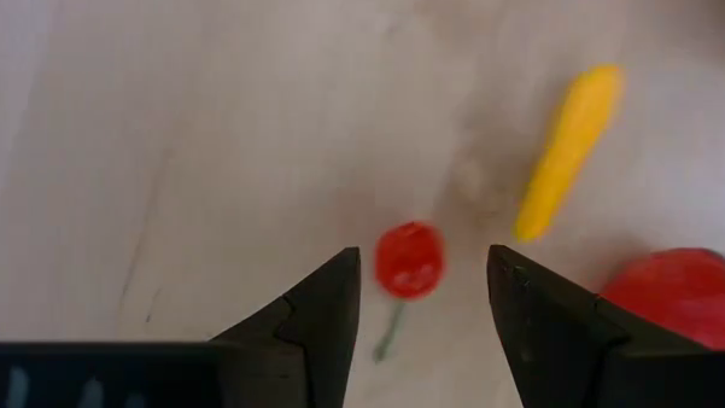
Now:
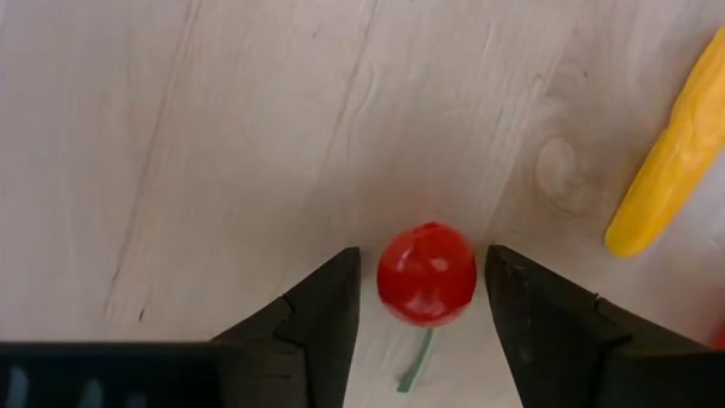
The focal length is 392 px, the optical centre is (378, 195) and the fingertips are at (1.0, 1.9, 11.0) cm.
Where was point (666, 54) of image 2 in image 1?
[537, 96]
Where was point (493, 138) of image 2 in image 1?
[429, 159]
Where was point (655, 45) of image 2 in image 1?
[530, 90]
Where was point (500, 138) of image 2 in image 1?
[433, 159]
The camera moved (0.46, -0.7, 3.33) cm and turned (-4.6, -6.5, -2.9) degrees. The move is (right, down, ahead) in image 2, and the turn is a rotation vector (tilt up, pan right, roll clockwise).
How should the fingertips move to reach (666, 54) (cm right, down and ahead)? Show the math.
In image 1: (537, 96)
Lens distortion: small
Corrected for the turn = (537, 96) rotated by (4.6, 6.5, 2.9) degrees = (602, 65)
Parallax in x = 602 - 666 = -64 px
Pixels from centre = 602 - 378 = 224 px
Depth = (focal length × move right - pixels from centre × move ahead) / parallax = (392 × 0.46 - 224 × 3.33) / (-64) = (180.32 - 745.92) / (-64) = -565.6 / (-64) = 8.8 cm
Right of the camera = (x - centre x) × depth / focal length = (666 - 378) × 8.8 / 392 = 6.5 cm
Down from the camera = (y - centre y) × depth / focal length = (54 - 195) × 8.8 / 392 = -3.2 cm
From the fingertips = (right, down, depth) - fingertips = (6.5, -3.2, 8.8) - (1.0, 1.9, 11.0) = (5.5, -5.1, -2.2) cm
Between the fingers? no
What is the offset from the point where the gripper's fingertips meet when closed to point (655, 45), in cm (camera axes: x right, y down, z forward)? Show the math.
In image 1: (530, 90)
Lens distortion: small
Corrected for the turn = (530, 90) rotated by (4.6, 6.5, 2.9) degrees = (595, 58)
Parallax in x = 595 - 655 = -60 px
Pixels from centre = 595 - 378 = 217 px
Depth = (focal length × move right - pixels from centre × move ahead) / parallax = (392 × 0.46 - 217 × 3.33) / (-60) = (180.32 - 722.61) / (-60) = -542.29 / (-60) = 9.0 cm
Right of the camera = (x - centre x) × depth / focal length = (655 - 378) × 9.0 / 392 = 6.4 cm
Down from the camera = (y - centre y) × depth / focal length = (45 - 195) × 9.0 / 392 = -3.4 cm
From the fingertips = (right, down, depth) - fingertips = (6.4, -3.4, 9.0) - (1.0, 1.9, 11.0) = (5.4, -5.3, -2.0) cm
Between the fingers? no
